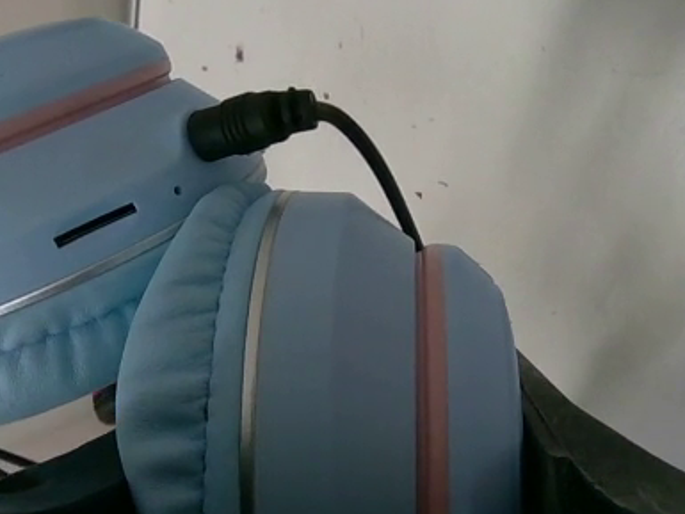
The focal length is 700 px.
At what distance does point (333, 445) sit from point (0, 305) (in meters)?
0.057

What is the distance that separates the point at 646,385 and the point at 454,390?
24.4 cm

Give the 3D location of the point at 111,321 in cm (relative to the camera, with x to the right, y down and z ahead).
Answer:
(-3.6, 1.0, 11.3)

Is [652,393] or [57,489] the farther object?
[652,393]

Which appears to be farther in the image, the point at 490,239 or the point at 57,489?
the point at 490,239

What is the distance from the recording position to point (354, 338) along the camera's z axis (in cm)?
8.9

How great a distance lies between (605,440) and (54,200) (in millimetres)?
87

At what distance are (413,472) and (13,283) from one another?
66 mm

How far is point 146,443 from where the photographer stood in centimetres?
8.3

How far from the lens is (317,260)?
95 mm

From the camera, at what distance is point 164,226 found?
0.115 metres

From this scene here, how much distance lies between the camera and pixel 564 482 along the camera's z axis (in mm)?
79

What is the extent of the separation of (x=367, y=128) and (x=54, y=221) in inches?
12.14

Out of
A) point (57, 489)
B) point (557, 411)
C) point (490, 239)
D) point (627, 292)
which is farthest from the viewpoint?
point (490, 239)

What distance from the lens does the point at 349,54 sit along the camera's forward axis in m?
0.400

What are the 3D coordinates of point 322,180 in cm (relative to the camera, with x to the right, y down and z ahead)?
(-1.2, -4.9, 45.0)

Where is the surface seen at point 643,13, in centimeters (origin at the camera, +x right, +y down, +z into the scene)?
(11.5, -9.4, 25.9)

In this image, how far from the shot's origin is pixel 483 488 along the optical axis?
0.282ft

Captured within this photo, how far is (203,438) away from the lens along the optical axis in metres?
0.084

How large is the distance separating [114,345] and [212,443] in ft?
0.123

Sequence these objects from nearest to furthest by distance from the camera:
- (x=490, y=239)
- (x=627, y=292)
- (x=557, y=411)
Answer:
(x=557, y=411) → (x=627, y=292) → (x=490, y=239)

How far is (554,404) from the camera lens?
105 mm

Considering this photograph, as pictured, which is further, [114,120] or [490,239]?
[490,239]
